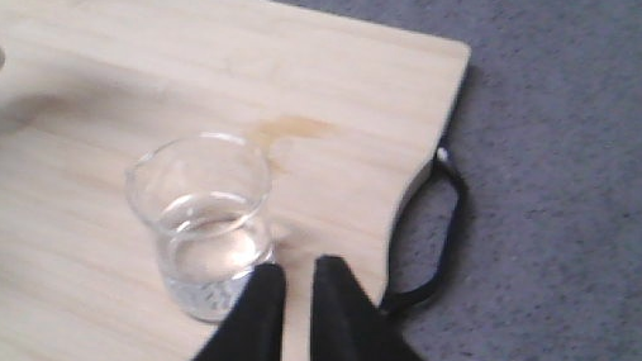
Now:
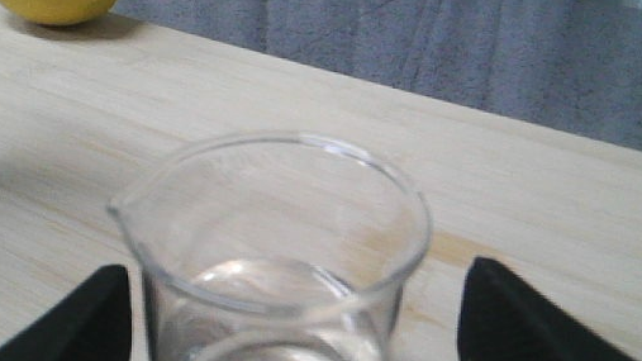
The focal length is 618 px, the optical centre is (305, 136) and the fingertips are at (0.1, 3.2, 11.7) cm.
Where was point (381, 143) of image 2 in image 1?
[267, 54]
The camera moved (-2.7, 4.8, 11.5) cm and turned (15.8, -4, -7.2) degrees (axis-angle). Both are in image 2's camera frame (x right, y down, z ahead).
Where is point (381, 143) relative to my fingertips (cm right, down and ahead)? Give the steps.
In image 1: (267, 54)
Lens distortion: small
With the camera's turn undone = (267, 54) rotated by (-15.8, 4, 7.2) degrees = (310, 224)
Disparity in y = 224 − 143 = 81 px
Pixels from centre = 224 − 136 = 88 px
Depth = (focal length × move down − pixels from centre × move ahead) / disparity = (618 × 4.8 − 88 × 11.5) / 81 = (2966.4 − 1012) / 81 = 1954.4 / 81 = 24.1 cm
Right of the camera = (x − centre x) × depth / focal length = (381 − 305) × 24.1 / 618 = 3.0 cm
Down from the camera = (y − centre y) × depth / focal length = (143 − 136) × 24.1 / 618 = 0.3 cm
Offset = (right, down, depth) − fingertips = (3.0, 0.3, 24.1) − (0.1, 3.2, 11.7) = (2.9, -2.9, 12.4) cm
Between the fingers? no
